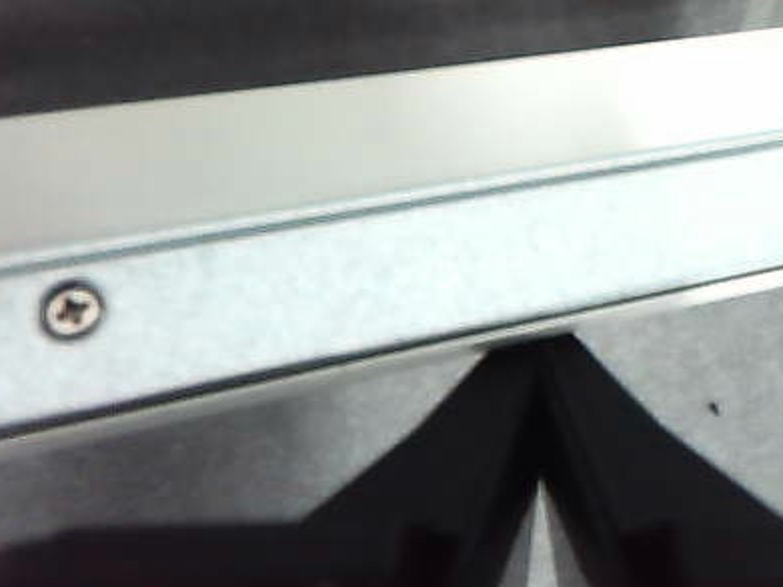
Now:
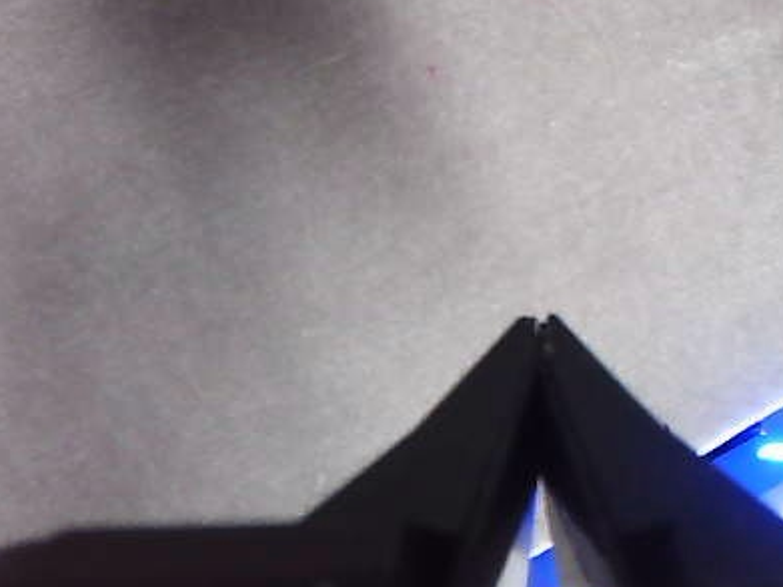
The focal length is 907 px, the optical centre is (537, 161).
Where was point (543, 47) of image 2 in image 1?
hidden
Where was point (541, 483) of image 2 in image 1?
on the gripper
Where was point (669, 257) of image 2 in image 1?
out of view
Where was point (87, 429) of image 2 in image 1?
out of view
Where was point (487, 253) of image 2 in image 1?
out of view
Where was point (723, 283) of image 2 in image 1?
out of view
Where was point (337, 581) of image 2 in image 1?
on the gripper
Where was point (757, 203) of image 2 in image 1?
out of view
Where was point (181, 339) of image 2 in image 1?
out of view
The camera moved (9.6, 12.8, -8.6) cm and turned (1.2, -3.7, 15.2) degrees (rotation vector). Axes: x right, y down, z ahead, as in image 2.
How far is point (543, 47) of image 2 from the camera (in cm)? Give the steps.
Match in image 1: hidden, so can't triangulate
Depth by eye ≈ 31.1 cm
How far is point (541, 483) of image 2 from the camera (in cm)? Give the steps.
Match in image 1: it moves with the camera, so can't triangulate
Depth by eye ≈ 11.7 cm
